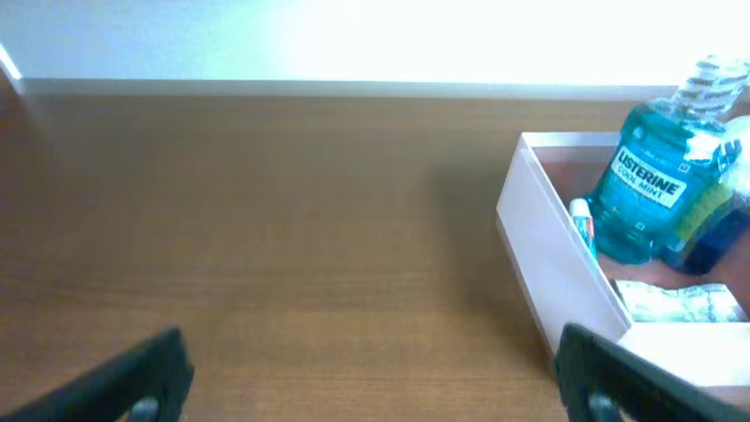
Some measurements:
Q: How far must the arm move sideways so the gripper is aligned with the bottle at (670, 160)?
a: 22 cm to the left
b: 22 cm to the right
A: b
Q: Report the distance the bottle at (670, 160) lies ahead of the fingertips along the gripper's heading.
a: 12 cm
b: 4 cm
c: 20 cm
d: 7 cm
A: c
